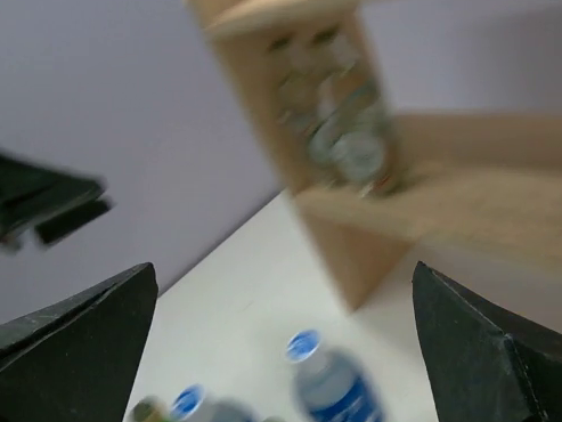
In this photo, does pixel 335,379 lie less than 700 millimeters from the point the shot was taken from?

yes

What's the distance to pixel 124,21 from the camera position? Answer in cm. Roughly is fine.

About 80 centimeters from the camera.

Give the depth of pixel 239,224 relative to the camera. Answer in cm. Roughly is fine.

103 centimeters, roughly.

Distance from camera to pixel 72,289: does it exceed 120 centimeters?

no

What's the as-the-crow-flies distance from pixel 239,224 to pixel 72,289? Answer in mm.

The distance is about 368 millimeters.

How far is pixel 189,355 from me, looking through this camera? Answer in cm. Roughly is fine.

Depth: 72 centimeters.

